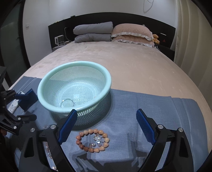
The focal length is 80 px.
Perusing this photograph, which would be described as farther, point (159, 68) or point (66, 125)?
point (159, 68)

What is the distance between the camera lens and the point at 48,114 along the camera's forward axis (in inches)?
7.71

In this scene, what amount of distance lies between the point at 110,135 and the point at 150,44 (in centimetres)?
127.4

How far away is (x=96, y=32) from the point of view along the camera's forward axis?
1.014 m

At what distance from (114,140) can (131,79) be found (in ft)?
0.801

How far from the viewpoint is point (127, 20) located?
3.503ft

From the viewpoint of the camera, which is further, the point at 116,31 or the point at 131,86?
the point at 116,31

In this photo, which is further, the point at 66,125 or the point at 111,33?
the point at 111,33

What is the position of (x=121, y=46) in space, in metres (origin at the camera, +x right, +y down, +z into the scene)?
(0.176, -0.458, 0.801)

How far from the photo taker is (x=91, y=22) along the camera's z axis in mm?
1188

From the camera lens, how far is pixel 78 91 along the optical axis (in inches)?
10.42

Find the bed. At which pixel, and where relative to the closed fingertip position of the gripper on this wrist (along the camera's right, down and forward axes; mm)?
[132, 63], offset (157, -181, 316)

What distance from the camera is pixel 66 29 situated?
4.287 ft

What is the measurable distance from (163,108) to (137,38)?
116.7cm

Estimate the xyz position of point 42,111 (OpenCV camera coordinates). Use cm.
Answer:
(-20.8, 7.6, 20.2)

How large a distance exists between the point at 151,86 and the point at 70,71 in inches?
12.49

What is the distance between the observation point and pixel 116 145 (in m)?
0.147

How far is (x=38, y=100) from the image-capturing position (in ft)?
0.767
